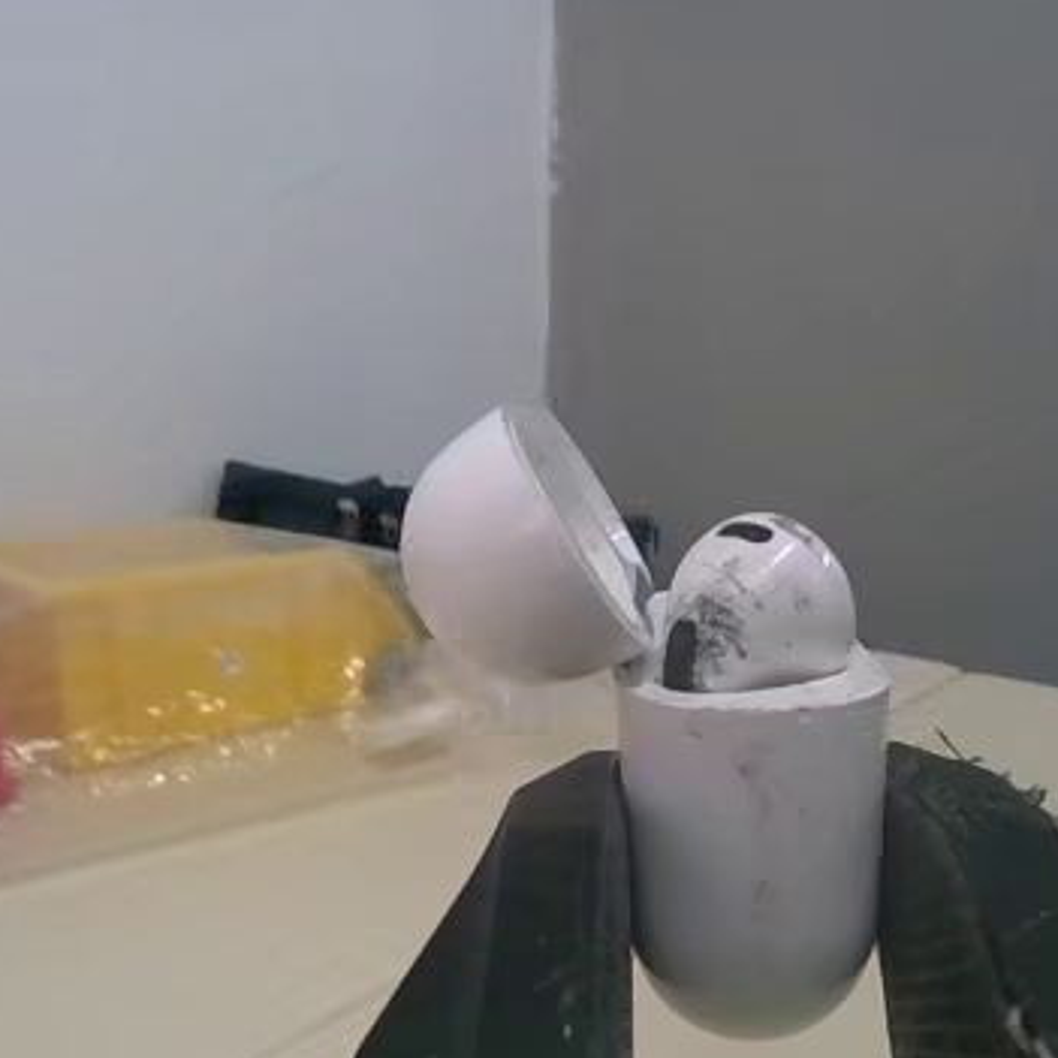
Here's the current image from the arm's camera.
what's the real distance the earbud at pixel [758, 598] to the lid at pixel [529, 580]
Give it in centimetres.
1.6 centimetres

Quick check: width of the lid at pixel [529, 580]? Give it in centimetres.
1.6 centimetres

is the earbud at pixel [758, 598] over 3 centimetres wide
No

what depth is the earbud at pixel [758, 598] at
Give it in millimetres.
82 millimetres

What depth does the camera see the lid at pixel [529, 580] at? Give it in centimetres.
8.1 centimetres

